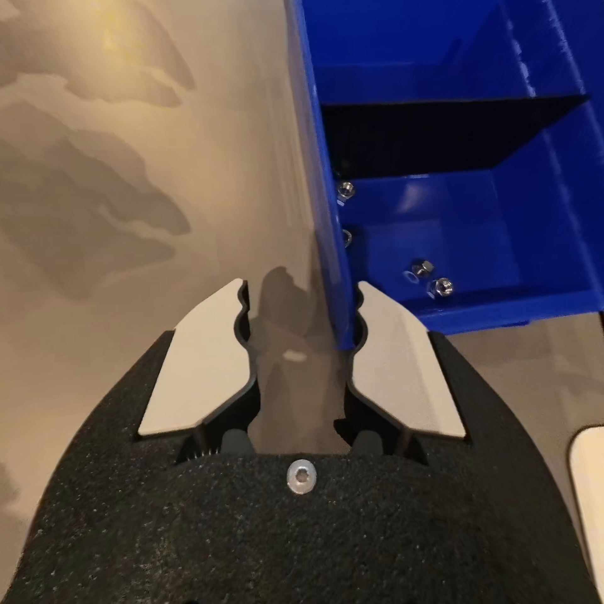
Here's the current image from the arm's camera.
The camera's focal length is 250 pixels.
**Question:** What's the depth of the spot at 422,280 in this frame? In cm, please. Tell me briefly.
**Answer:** Seen from the camera, the spot at 422,280 lies at a depth of 22.8 centimetres.

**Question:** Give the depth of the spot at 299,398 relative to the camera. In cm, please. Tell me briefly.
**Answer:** Relative to the camera, the spot at 299,398 sits at a depth of 20.4 centimetres.

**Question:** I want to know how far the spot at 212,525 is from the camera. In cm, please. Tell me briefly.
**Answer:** In camera coordinates, the spot at 212,525 has a depth of 4.2 centimetres.

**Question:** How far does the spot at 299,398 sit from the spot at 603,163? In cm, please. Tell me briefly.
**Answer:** distance from the spot at 603,163 to the spot at 299,398 is roughly 27.6 centimetres

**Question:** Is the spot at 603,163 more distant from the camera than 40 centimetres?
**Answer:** no

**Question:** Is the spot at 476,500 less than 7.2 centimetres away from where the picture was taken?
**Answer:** yes

